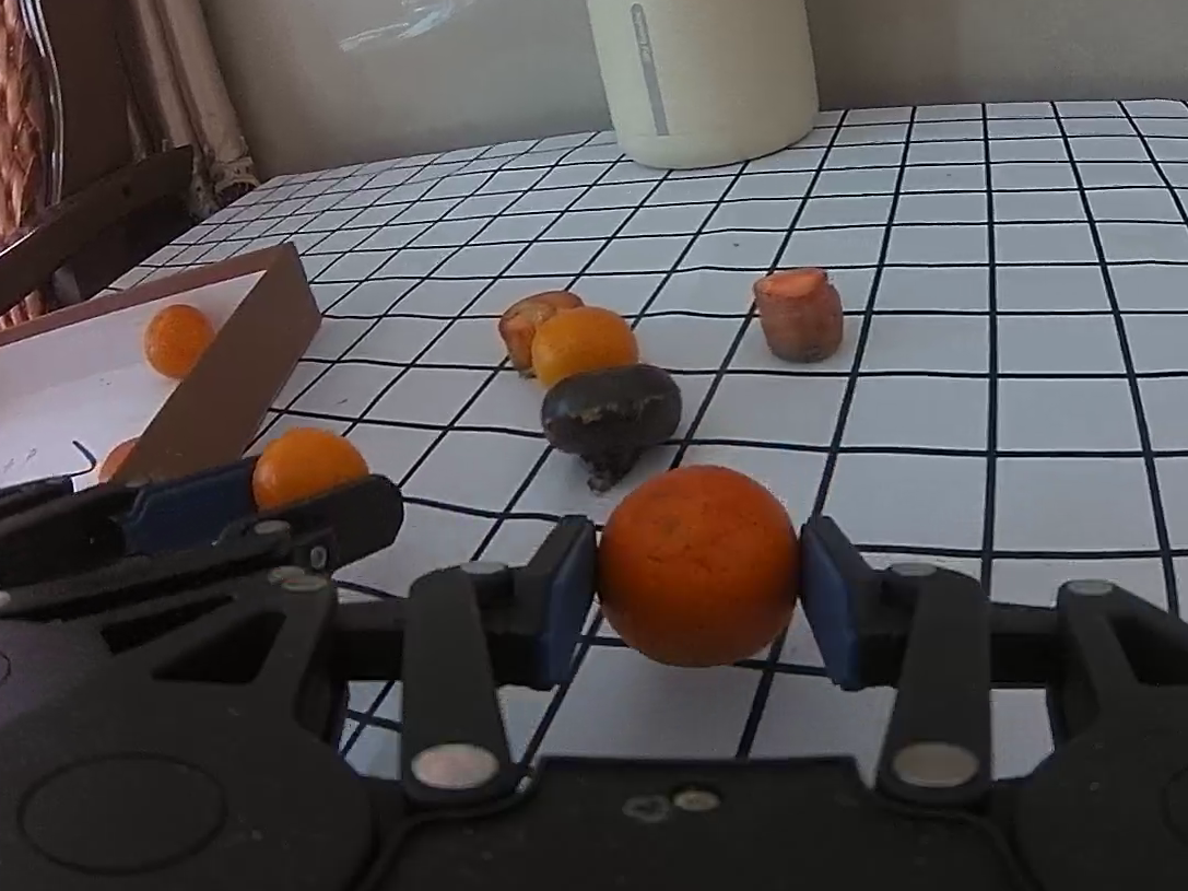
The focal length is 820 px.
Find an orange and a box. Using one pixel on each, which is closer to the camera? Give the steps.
Orange: at (587, 336), depth ≈ 27.2 cm
Box: at (28, 400), depth ≈ 37.9 cm
Depths: 27.2 < 37.9
Answer: orange
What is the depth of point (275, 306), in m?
0.34
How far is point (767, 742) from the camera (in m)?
0.16
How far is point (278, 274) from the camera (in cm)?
34.7
